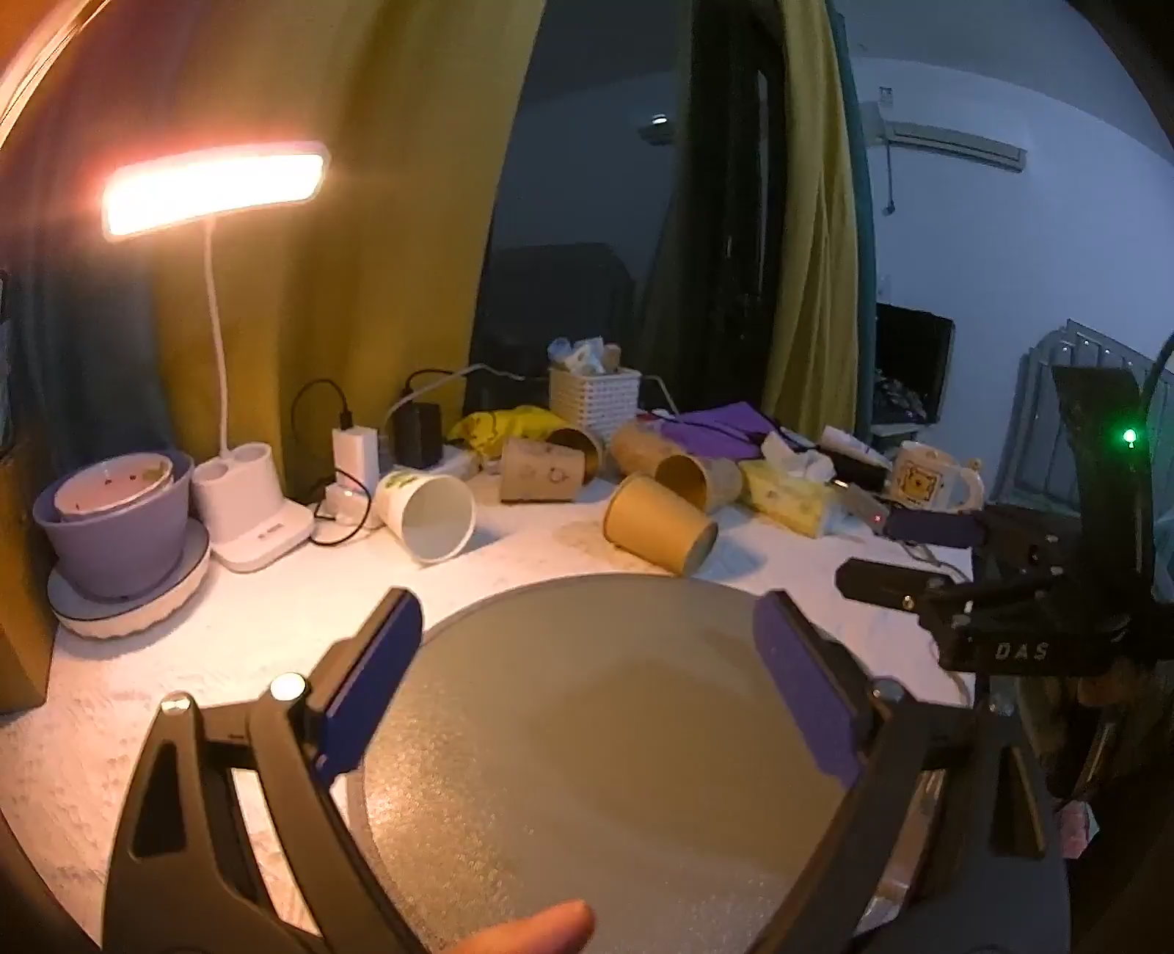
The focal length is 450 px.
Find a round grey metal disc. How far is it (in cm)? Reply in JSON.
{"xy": [601, 740], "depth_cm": 20.1}
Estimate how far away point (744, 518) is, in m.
0.464
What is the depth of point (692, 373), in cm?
124.9
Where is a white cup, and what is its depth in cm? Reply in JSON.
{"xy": [430, 511], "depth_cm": 35.1}
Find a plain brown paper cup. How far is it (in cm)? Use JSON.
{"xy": [650, 521], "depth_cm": 35.3}
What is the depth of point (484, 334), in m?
0.712
